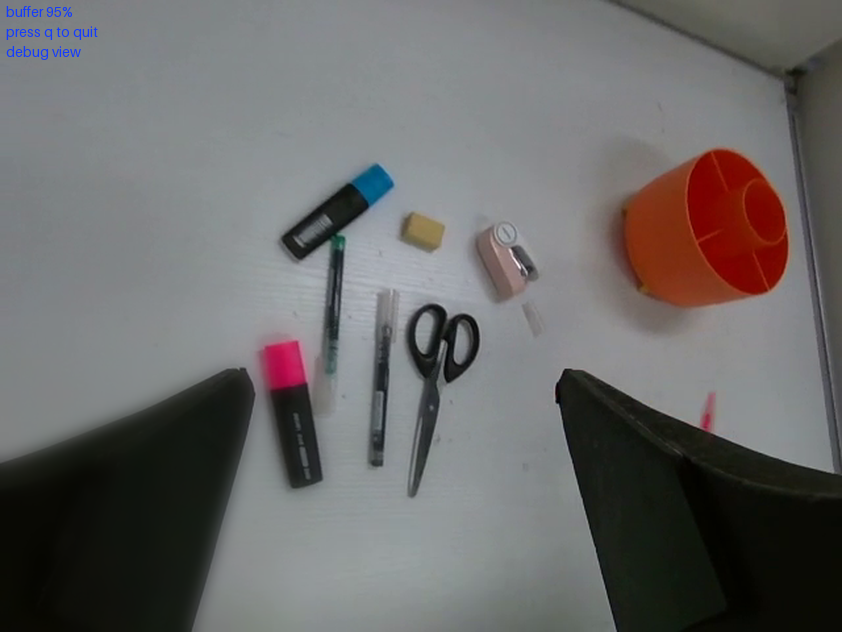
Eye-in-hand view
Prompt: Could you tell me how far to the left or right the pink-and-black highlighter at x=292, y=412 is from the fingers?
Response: From here, 3.5 in left.

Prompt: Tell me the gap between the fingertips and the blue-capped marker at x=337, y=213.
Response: Estimated at 11.2 in.

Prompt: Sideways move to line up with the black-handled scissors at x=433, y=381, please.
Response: Maybe 0.5 in right.

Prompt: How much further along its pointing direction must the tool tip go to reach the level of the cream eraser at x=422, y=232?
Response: Around 10.0 in to go.

